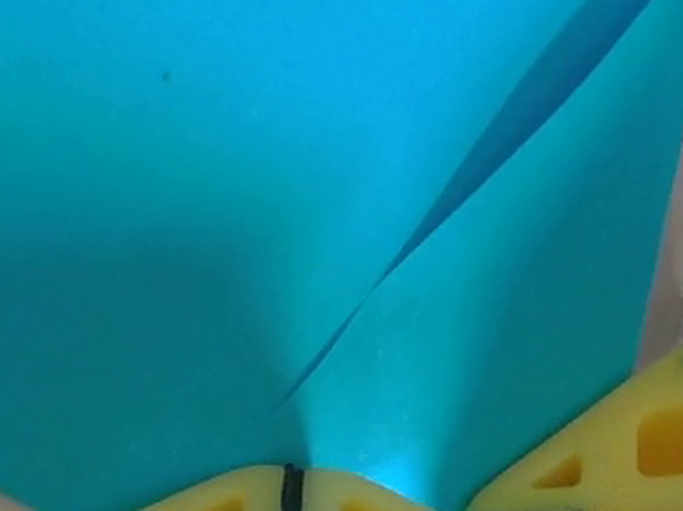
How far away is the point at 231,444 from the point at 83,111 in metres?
0.039

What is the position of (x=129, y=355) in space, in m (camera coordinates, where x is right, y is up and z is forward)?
(-0.019, -0.009, 0.078)

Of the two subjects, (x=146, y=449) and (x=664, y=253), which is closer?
(x=146, y=449)

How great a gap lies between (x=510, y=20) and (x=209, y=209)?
0.038 metres

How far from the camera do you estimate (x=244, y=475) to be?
0.088m

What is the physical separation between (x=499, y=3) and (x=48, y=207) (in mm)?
49

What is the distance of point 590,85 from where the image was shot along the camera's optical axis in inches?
3.89

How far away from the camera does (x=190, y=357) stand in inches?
3.22

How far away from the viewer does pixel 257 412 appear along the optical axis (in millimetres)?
89

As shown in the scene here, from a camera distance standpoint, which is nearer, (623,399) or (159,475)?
(159,475)

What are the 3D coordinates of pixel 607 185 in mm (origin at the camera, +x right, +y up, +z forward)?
(32, 9, 106)

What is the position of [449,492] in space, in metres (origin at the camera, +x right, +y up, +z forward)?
(0.013, -0.029, 0.110)

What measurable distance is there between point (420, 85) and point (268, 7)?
0.020 meters

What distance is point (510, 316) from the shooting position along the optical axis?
10.5 centimetres

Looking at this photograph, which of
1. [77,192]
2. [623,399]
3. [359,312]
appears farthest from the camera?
[623,399]

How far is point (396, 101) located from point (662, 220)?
4.8 centimetres

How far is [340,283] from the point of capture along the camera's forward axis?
8.9 cm

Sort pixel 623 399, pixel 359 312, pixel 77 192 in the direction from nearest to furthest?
pixel 77 192 < pixel 359 312 < pixel 623 399

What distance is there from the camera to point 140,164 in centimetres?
7.1

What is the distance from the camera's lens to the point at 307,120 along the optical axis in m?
0.079

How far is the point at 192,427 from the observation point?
0.279 feet

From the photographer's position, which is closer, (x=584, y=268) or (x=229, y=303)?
(x=229, y=303)
